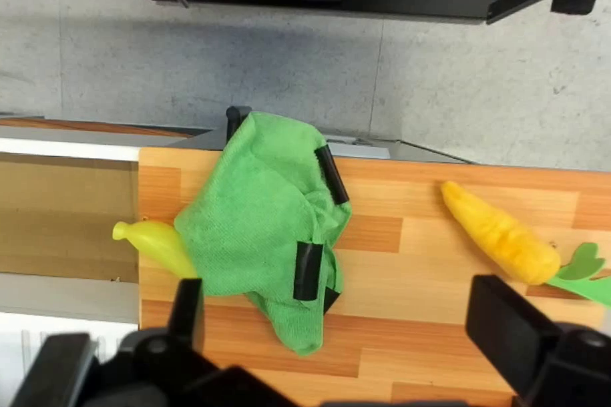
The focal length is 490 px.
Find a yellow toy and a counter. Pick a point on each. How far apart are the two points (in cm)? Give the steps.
Yellow toy: at (157, 241), depth ≈ 41.0 cm
Counter: at (417, 340), depth ≈ 42.6 cm
Difference across the image ≈ 23.9 cm
Depth difference = 42.6 - 41.0 = 1.6 cm
Distance = √(difference across the image² + depth difference²) = √(23.9² + 1.6²) = 24.0 cm
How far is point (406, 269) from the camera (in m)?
0.411
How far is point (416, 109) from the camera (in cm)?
89.6
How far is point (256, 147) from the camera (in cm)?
38.7
